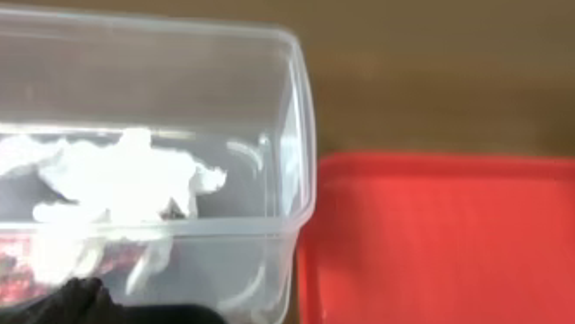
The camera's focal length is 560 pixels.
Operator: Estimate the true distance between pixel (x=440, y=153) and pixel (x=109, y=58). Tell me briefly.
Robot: Roughly 28 centimetres in a straight line.
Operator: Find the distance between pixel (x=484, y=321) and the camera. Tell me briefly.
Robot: Roughly 37 centimetres from the viewpoint.
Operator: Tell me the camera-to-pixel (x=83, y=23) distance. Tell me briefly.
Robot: The depth is 40 centimetres.
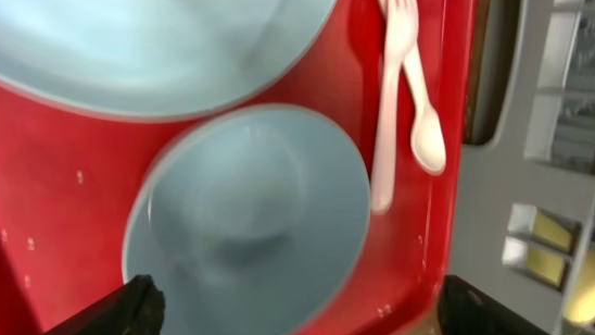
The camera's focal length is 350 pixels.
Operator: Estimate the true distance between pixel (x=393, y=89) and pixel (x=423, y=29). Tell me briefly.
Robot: Roughly 5 centimetres in a straight line.
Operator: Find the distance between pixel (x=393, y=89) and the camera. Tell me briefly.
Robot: Roughly 22 centimetres from the viewpoint.
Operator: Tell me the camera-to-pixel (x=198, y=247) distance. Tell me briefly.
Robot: The depth is 19 centimetres.
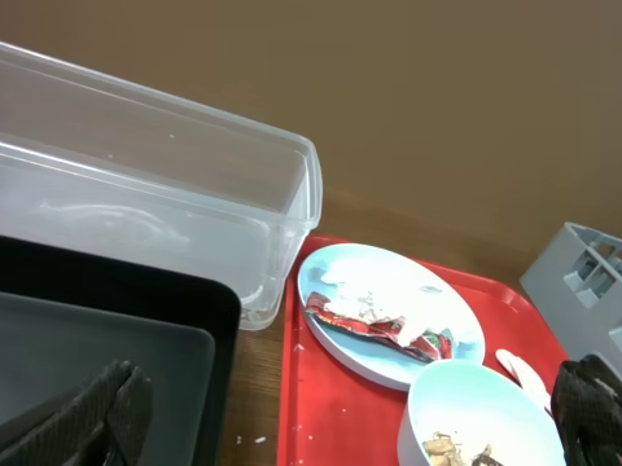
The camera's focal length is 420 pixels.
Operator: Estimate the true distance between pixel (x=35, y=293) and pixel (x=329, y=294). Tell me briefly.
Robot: Roughly 22 centimetres in a straight line.
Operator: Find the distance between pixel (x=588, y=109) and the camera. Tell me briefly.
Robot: Roughly 56 centimetres from the viewpoint.
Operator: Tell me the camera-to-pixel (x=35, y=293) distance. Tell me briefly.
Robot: The depth is 30 centimetres.
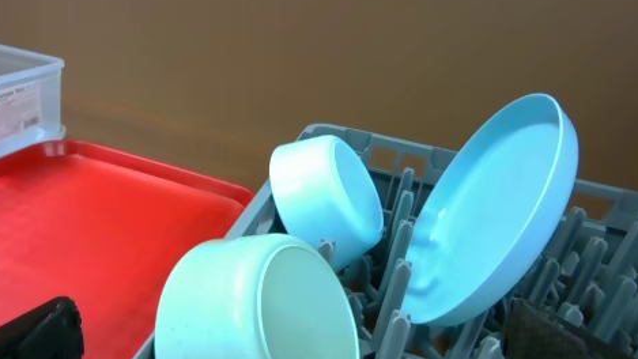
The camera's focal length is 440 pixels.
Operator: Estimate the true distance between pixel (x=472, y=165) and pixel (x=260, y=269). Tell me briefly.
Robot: Roughly 26 centimetres in a straight line.
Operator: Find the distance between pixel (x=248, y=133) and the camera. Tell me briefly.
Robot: Roughly 67 centimetres from the viewpoint.
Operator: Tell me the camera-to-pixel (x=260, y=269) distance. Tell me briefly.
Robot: The depth is 20 centimetres.
